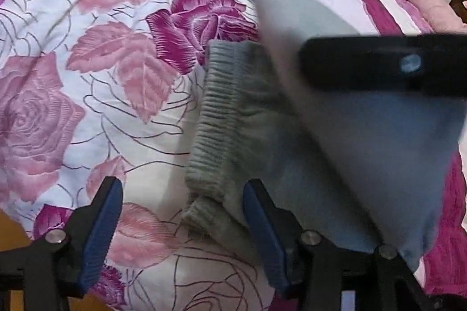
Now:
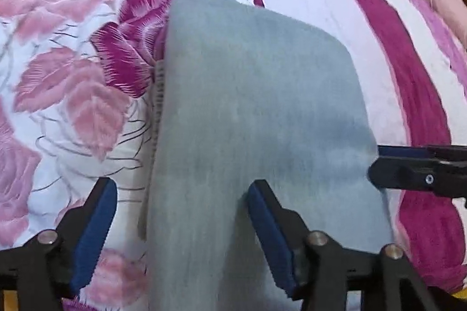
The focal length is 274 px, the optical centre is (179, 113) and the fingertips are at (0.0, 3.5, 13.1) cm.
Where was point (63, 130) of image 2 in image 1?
[112, 91]
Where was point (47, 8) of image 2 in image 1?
out of view
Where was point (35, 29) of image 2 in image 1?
[95, 3]
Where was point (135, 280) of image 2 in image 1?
[164, 242]
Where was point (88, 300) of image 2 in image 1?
[109, 260]
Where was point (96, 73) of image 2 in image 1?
[149, 47]
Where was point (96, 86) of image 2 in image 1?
[148, 57]
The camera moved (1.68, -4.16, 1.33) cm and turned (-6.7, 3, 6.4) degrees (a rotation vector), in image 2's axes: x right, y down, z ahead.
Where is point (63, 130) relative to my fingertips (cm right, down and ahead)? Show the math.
In image 1: (112, 91)
Lens distortion: small
Without the rotation = (112, 91) rotated by (6.7, -3, -6.4) degrees = (92, 67)
Shift in y = 67 − 130 = -63 px
Pixels from centre = 67 − 113 = -46 px
Depth = (focal length × move down − pixels from centre × move ahead) / shift = (274 × (-4.16) − (-46) × 1.33) / (-63) = (-1139.84 − (-61.18)) / (-63) = -1078.66 / (-63) = 17.1 cm
Right of the camera ≈ -7.8 cm
Down from the camera ≈ 1.1 cm
From the fingertips = (right, down, depth) − fingertips = (-7.8, 1.1, 17.1) − (0.0, 3.5, 13.1) = (-7.8, -2.4, 4.0) cm
Is that point where the fingertips would close? no
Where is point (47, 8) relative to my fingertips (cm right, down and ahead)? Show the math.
In image 1: out of view, so can't triangulate
Depth by eye ≈ 18.3 cm
Right of the camera ≈ -10.3 cm
Down from the camera ≈ -8.1 cm
From the fingertips = (right, down, depth) − fingertips = (-10.3, -8.1, 18.3) − (0.0, 3.5, 13.1) = (-10.3, -11.6, 5.2) cm
Is that point where the fingertips would close? no
